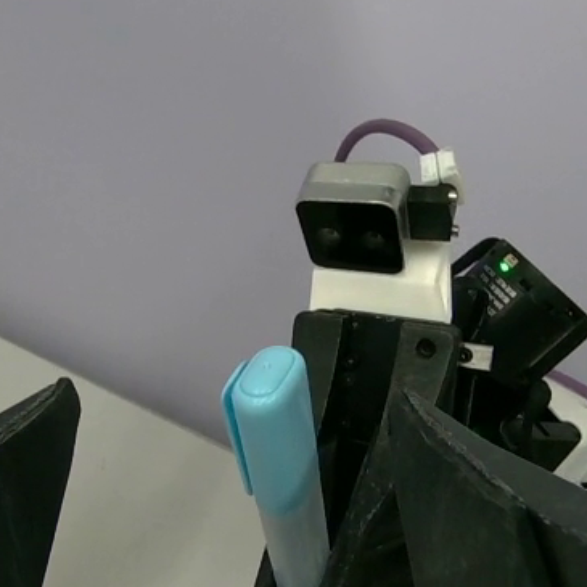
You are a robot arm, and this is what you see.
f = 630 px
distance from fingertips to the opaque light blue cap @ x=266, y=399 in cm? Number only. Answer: 0.9
